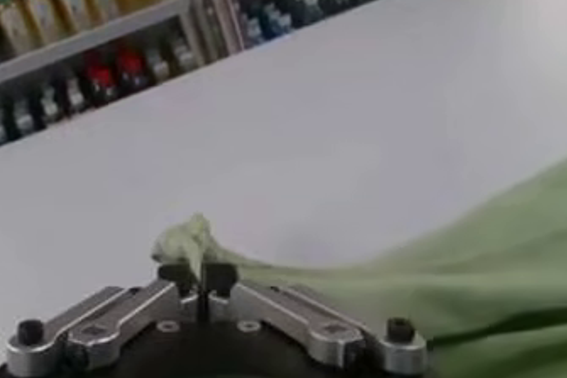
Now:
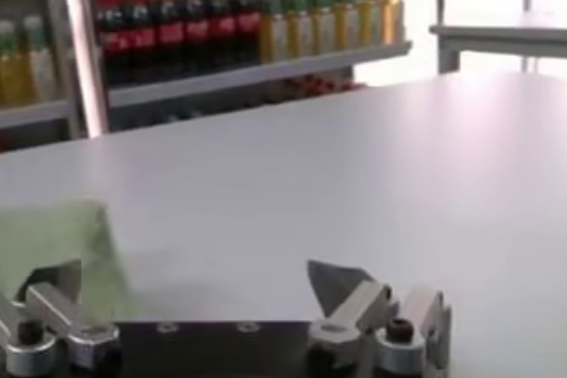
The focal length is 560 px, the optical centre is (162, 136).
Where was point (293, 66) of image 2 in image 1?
out of view
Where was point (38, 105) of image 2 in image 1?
[160, 4]
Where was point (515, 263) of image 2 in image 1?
out of view
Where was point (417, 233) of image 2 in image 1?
out of view
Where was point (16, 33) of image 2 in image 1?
out of view
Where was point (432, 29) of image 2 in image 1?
out of view
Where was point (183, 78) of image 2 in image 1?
out of view
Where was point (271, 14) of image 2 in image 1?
out of view
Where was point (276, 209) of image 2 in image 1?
out of view
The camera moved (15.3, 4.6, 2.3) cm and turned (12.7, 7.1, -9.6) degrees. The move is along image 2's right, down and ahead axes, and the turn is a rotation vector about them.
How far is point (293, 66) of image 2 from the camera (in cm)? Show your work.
In image 1: out of view, so can't triangulate
Depth by eye ≈ 147.2 cm
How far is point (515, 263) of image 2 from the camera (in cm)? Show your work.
In image 1: out of view, so can't triangulate
Depth by eye ≈ 28.1 cm
